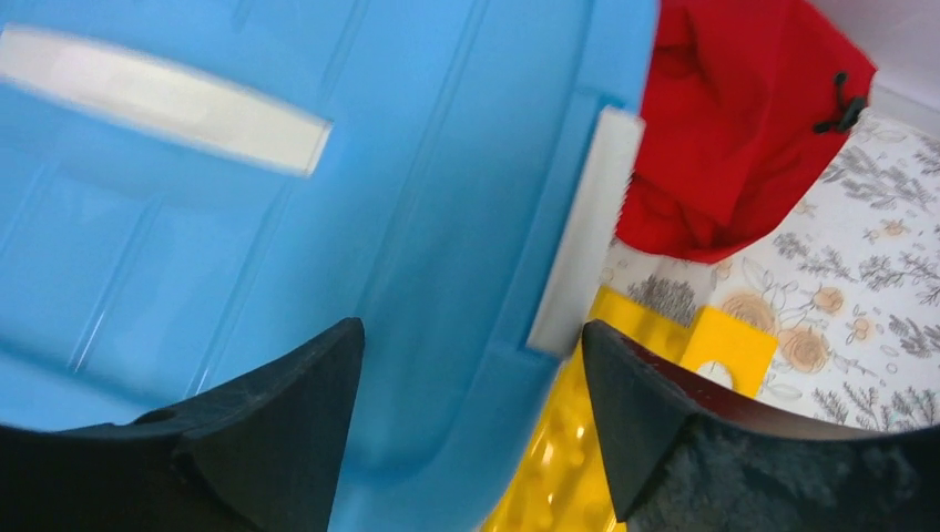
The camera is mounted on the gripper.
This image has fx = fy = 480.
> What is the forward (approach-axis) distance from the jaw tips to the red cloth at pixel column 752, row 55? A rough figure will do. Reply in plain English.
Approx. 0.19 metres.
> What's the spacing between the jaw tips and the blue lid? A rough figure will do. Reply in plain English.
Around 0.10 metres to the blue lid.
> How big is the gap between the gripper tips and the long yellow holed rack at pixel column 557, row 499? A rough figure will do. Reply in plain English.
I estimate 0.20 metres.
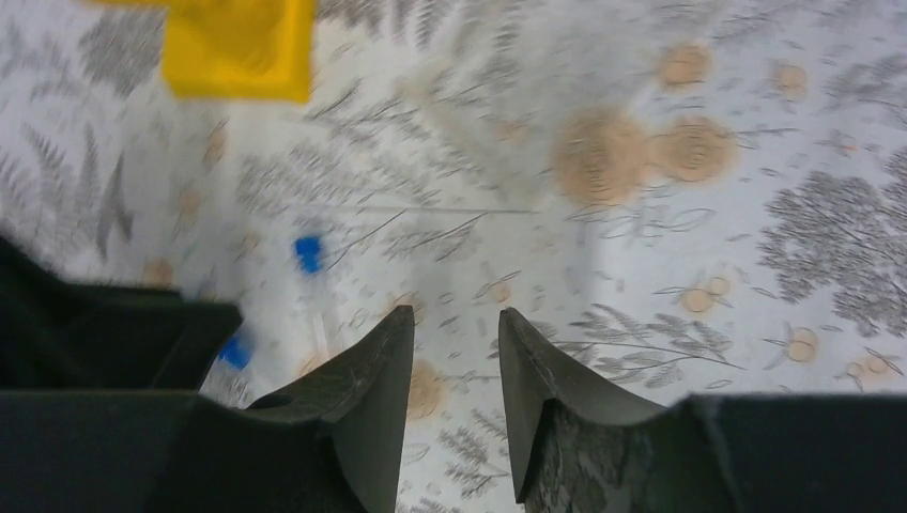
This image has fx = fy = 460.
> What is the forward (approach-axis) distance from the jaw tips to the blue cap at pixel column 307, row 245? A rough figure will do. Reply in plain English.
Approx. 0.07 metres.
> What's the spacing between the jaw tips and the floral table cover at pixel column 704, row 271? A rough figure will do. Reply in plain English.
Around 0.13 metres to the floral table cover.
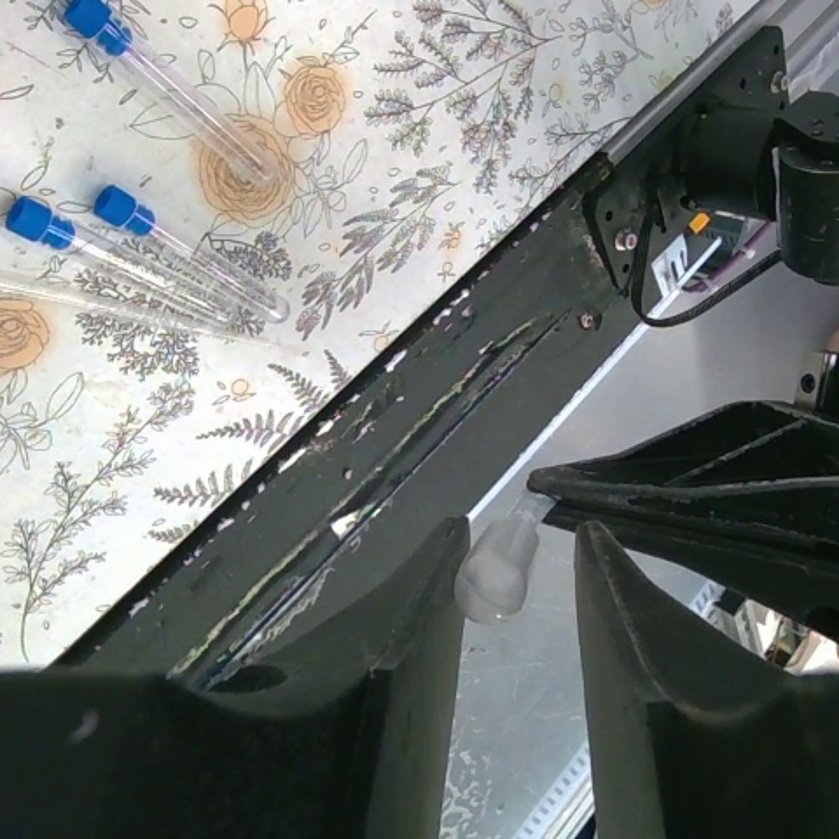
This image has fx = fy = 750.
> What is the forward (approach-axis) distance from the jaw tips to the tube at pixel column 222, row 140? A rough figure will do. Reply in plain English.
Approx. 0.18 metres.
